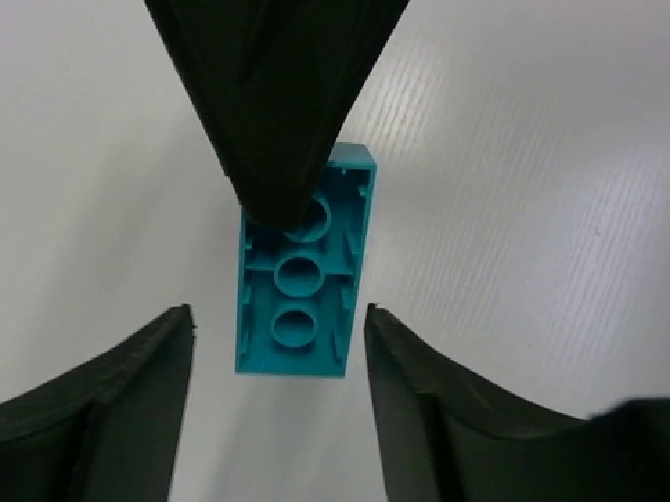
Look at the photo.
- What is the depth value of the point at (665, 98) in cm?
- approximately 36.6 centimeters
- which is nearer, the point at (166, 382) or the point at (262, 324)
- the point at (166, 382)
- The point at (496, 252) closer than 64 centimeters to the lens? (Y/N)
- Y
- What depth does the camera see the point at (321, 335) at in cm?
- approximately 15.8 centimeters
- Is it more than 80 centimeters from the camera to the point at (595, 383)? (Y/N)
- N
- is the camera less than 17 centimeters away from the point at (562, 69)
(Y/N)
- N
